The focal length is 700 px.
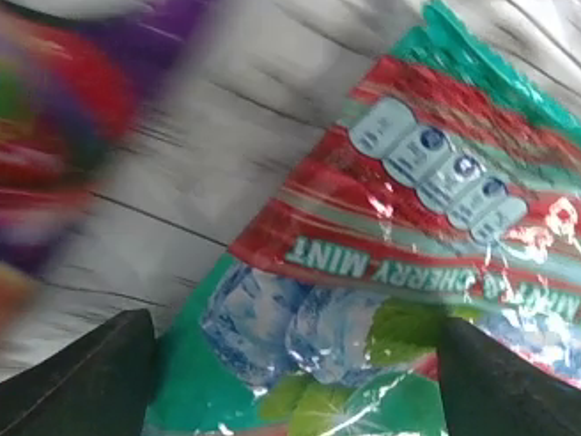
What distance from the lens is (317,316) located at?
0.454 feet

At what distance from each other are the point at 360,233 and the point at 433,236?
0.014 metres

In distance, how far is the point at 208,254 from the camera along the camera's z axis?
5.99 inches

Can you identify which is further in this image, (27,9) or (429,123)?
(429,123)

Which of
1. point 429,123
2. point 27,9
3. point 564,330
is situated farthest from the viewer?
point 564,330

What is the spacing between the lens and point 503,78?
0.435 feet

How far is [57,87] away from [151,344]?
0.058 meters

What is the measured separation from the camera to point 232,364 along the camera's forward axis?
5.48 inches

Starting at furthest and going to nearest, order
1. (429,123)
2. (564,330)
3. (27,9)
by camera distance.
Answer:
(564,330) > (429,123) > (27,9)

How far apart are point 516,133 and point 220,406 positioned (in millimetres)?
80

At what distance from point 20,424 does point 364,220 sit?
0.072 meters

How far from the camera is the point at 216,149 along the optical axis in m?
0.142

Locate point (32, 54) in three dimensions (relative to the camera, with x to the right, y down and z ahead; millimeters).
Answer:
(-40, -26, 110)

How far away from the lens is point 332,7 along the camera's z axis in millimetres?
134

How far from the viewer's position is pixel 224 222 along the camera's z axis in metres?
0.149

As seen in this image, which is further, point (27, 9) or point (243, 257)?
point (243, 257)

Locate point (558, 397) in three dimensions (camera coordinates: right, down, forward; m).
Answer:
(0.037, 0.025, 0.095)

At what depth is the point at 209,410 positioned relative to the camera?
141mm

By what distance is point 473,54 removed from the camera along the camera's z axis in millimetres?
130

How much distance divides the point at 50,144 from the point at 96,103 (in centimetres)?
1.0

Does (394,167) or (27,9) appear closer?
(27,9)

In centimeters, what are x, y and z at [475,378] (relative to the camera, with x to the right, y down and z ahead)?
(3.2, 2.7, 11.7)
